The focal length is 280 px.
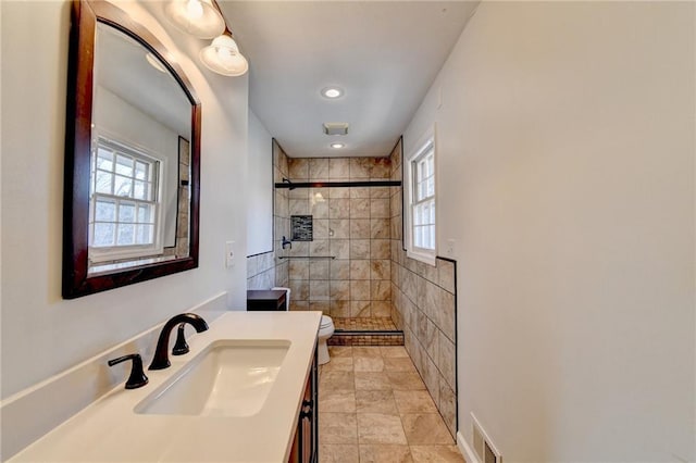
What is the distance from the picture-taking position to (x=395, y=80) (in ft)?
6.69

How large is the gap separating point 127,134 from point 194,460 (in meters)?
0.88

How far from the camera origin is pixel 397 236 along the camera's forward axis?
137 inches

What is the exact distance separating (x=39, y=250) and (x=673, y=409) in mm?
1385

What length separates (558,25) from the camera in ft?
2.88

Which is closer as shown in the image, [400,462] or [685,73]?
[685,73]

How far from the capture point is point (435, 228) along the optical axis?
204cm

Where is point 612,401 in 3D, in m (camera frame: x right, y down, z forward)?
(0.69, 0.44, 0.72)

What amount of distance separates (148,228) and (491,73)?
5.14 feet

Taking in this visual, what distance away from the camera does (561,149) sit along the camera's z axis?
2.86 ft

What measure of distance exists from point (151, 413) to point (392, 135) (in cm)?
309

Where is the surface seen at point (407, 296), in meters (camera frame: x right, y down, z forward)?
(0.65, 0.71, 3.02)

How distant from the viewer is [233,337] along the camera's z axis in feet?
3.61

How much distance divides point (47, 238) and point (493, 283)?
1503mm

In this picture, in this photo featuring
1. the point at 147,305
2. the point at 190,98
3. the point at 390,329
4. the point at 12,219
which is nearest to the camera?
the point at 12,219

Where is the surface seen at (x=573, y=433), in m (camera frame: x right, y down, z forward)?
(0.68, 0.61, 0.83)

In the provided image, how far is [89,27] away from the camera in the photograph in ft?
2.25

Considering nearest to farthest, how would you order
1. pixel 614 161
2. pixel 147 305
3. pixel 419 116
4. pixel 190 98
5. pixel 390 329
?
pixel 614 161 < pixel 147 305 < pixel 190 98 < pixel 419 116 < pixel 390 329

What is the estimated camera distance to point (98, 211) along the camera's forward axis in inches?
28.5

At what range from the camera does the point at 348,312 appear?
13.0 ft

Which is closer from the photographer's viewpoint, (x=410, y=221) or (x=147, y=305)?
(x=147, y=305)

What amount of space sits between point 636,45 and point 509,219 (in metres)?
0.64
